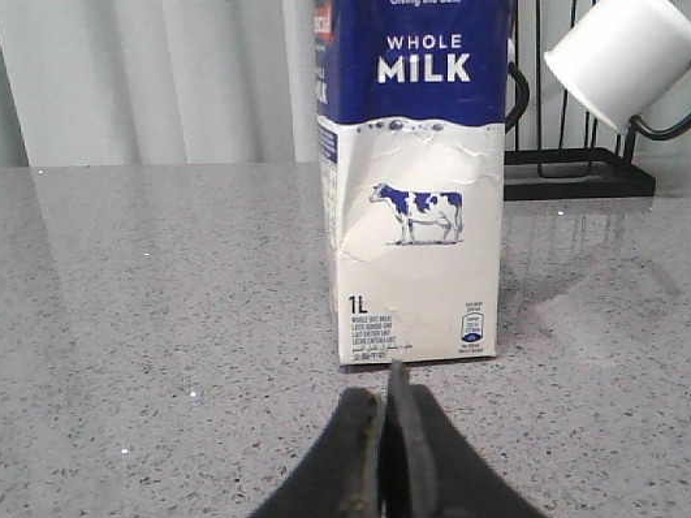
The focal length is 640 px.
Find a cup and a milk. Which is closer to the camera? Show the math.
Cup: pixel (631, 48), depth ≈ 46.5 cm
Milk: pixel (411, 70), depth ≈ 24.7 cm
Compare the depths: 24.7 < 46.5
Answer: milk
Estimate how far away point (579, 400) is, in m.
0.272
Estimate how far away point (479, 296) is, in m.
0.286
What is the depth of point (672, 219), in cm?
48.8
